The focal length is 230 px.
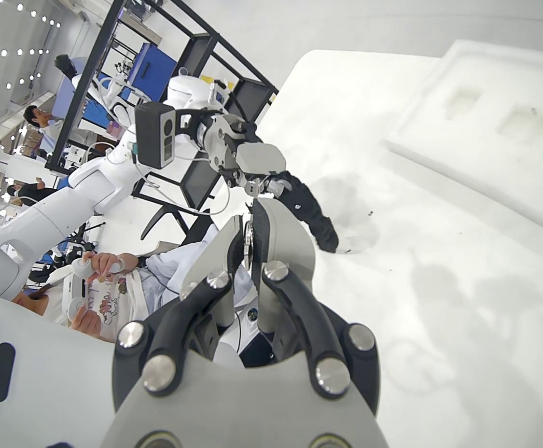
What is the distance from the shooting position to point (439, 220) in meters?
0.371

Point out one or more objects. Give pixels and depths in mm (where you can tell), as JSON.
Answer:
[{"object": "hanging cable", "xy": [205, 214]}, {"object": "thin key", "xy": [247, 238], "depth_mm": 116}]

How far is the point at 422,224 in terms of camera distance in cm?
38.6

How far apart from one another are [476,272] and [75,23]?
7.459 m

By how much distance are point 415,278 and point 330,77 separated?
1.696 ft

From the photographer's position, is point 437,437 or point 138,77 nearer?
point 437,437

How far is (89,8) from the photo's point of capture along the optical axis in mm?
4117

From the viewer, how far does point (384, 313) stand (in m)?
0.392

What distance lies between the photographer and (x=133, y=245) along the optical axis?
2941mm

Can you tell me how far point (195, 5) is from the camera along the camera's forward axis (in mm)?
3834

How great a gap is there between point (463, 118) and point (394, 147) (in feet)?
0.348

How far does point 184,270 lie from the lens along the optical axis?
2.529 feet

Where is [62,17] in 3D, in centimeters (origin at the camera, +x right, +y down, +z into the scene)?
(-451.3, -449.3, 400.0)

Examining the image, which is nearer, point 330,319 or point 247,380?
point 247,380

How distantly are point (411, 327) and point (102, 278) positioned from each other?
3.116ft

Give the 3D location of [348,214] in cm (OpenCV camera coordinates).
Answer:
(15.2, -2.2, 47.3)

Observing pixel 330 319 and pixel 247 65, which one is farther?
pixel 247 65

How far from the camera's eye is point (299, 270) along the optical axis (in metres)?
0.097
